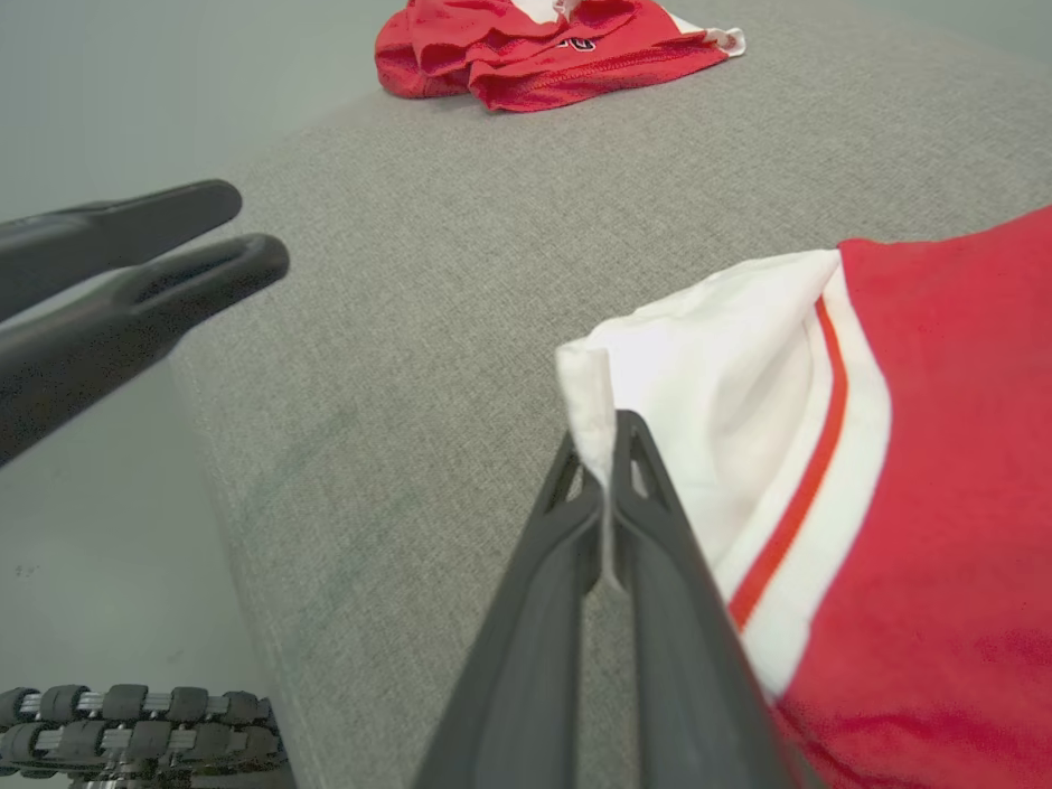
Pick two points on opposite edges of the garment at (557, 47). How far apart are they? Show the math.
Physical size ≈ 22.9 cm
Opposite edges: (375, 47), (744, 47)
Size in pixels = 744 - 375 = 369 px
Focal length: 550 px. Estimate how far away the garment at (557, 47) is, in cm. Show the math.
Depth = focal length * physical size / size in pixels = 550 * 22.9 / 369 = 34.1 cm
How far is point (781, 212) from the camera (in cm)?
22.9
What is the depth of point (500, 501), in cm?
17.8
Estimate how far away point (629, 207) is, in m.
0.245
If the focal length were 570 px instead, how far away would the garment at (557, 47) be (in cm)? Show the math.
Depth = focal length * physical size / size in pixels = 570 * 22.9 / 369 = 35.4 cm
